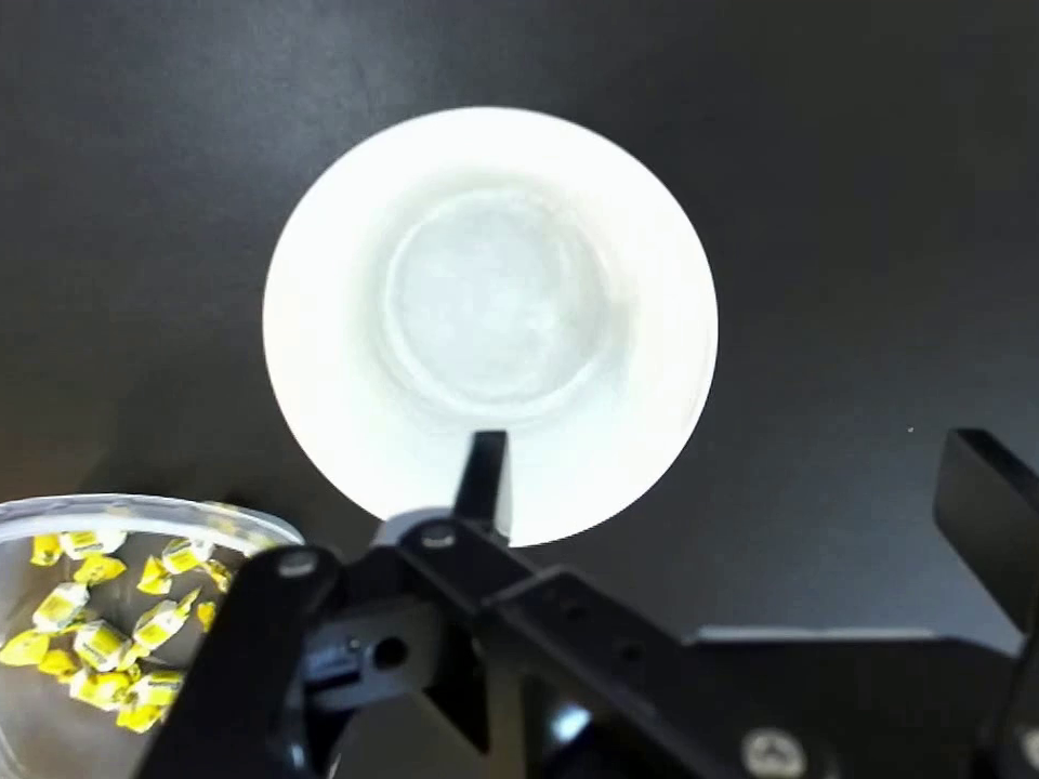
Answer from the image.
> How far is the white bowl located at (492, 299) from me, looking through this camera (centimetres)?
35.7 cm
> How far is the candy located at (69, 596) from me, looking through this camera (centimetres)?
38.2 cm
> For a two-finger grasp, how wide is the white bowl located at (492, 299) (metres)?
0.163 m
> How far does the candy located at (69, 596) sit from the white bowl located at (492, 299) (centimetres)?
25.1 cm
